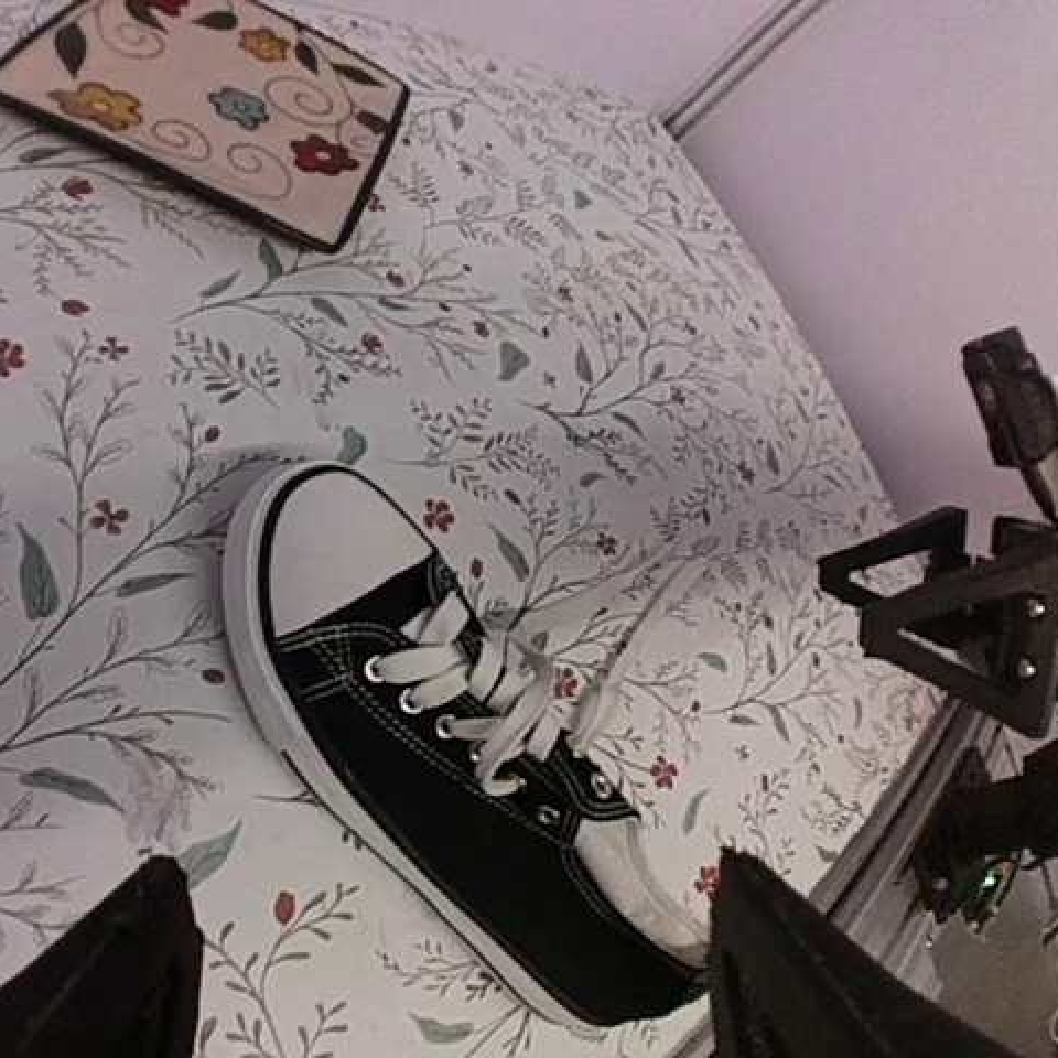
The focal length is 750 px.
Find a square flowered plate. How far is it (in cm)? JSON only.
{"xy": [232, 100], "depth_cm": 37.2}
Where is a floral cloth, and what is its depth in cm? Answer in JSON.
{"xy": [31, 364], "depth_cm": 26.0}
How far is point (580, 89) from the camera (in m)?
0.678
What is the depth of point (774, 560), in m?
0.484
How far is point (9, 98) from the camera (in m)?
0.279
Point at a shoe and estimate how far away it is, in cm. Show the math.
Location: (419, 721)
Endpoints: (370, 848), (553, 665)
Apparent size = sqrt((553 - 370)**2 + (848 - 665)**2) = 259 px
Actual size ~ 9.2 cm
Distance = focal length * actual size / apparent size = 750 * 9.2 / 259 = 26.6 cm
